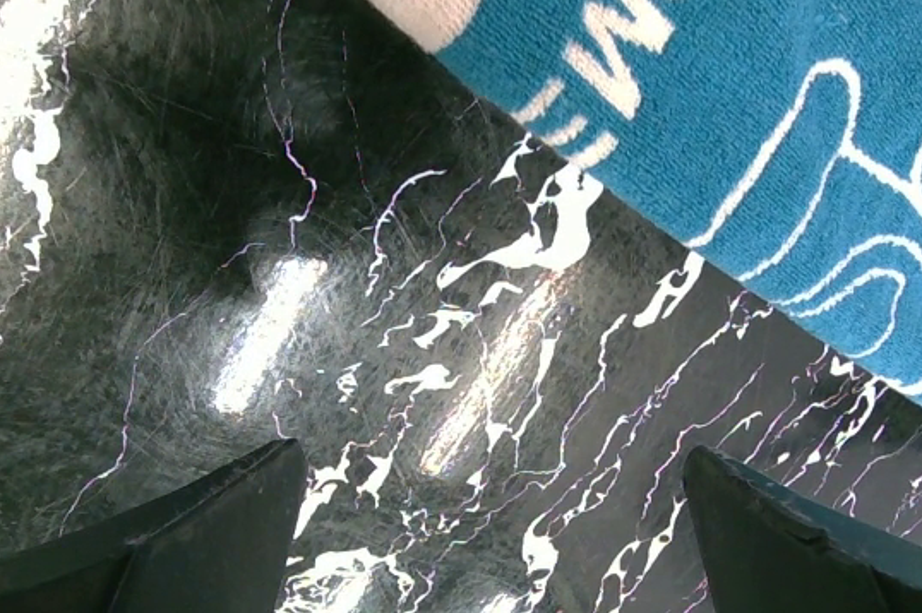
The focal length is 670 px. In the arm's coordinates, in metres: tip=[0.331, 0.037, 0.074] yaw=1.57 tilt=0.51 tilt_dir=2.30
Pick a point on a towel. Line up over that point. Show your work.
Towel: at (830, 125)
Where the gripper would land: (413, 339)
Gap right in the picture ≈ 0.128 m
Gap up in the picture ≈ 0.058 m
Picture right, in the arm's axes = (cos(yaw), sin(yaw)) = (cos(1.57), sin(1.57)) = (0.001, 1.000)
Picture up, in the arm's axes = (-sin(yaw), cos(yaw)) = (-1.000, 0.001)
Move = gap right · picture right + gap up · picture up = 0.128 · (0.001, 1.000) + 0.058 · (-1.000, 0.001) = (-0.058, 0.128) m
Goal = tip + move = (0.331, 0.037) + (-0.058, 0.128) = (0.273, 0.165) m
Distance to move = √((-0.058)² + 0.128²) = 0.141 m
Lined up before the move (within 0.02 m)? 0.141 ≥ 0.02, so no
